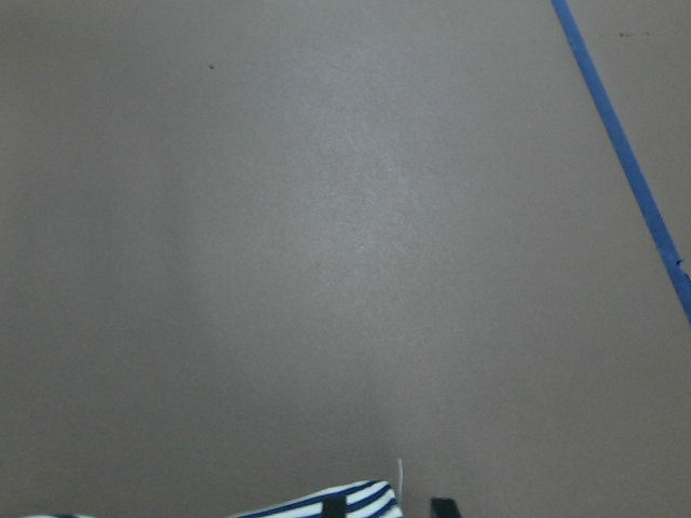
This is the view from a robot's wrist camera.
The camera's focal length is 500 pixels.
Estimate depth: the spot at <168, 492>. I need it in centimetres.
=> 19.4 cm.
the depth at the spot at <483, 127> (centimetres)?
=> 27.3 cm.
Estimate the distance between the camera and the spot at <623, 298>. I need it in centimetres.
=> 24.2 cm.
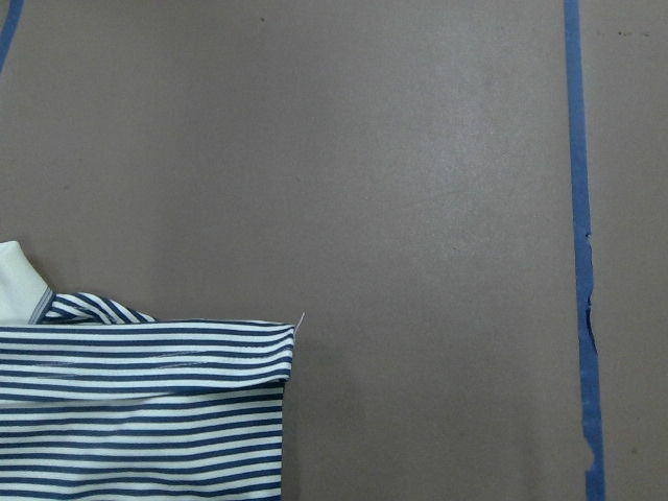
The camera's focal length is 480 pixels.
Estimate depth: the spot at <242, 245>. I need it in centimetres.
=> 29.8 cm.
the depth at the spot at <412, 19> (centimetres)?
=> 34.0 cm.
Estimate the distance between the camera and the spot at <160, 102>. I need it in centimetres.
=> 32.9 cm.
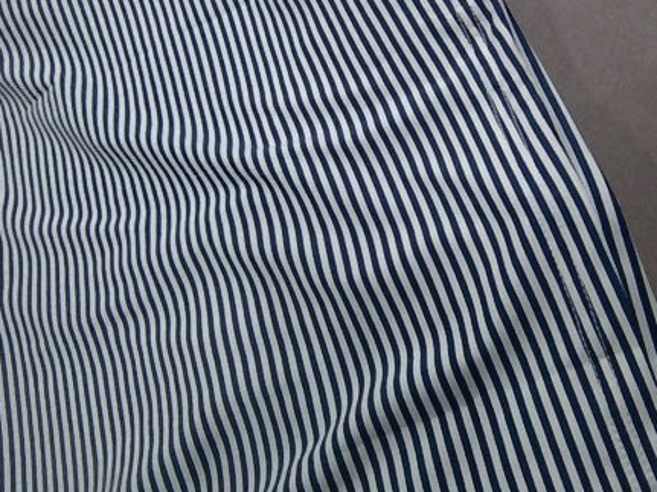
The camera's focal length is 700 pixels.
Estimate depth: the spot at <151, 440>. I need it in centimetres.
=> 33.5 cm.
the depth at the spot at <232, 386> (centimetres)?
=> 32.5 cm.
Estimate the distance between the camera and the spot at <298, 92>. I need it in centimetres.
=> 36.2 cm.
